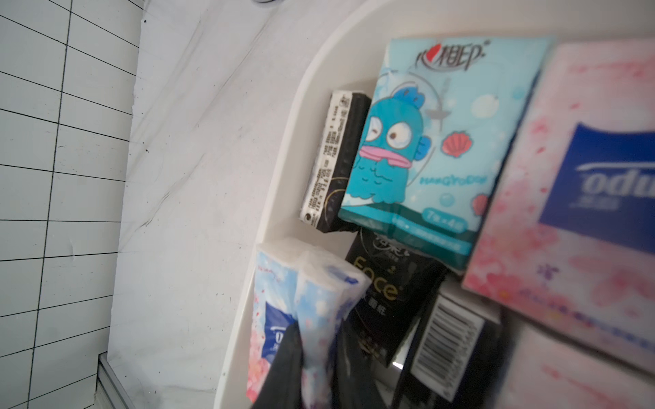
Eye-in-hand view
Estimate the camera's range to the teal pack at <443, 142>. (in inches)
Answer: Looks like 3.2 in.
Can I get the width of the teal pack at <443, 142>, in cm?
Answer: Around 5.0 cm across.
